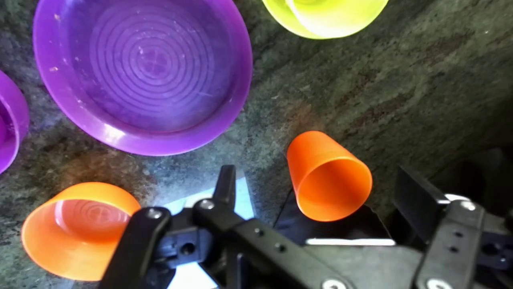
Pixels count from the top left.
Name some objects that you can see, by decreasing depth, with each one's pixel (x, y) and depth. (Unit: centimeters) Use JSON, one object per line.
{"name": "orange plastic cup", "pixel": [75, 234], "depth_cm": 35.8}
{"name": "orange plastic cup", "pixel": [330, 183], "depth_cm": 33.7}
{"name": "purple plastic cup", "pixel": [148, 77], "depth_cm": 28.7}
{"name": "purple plastic cup", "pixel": [14, 116], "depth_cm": 24.3}

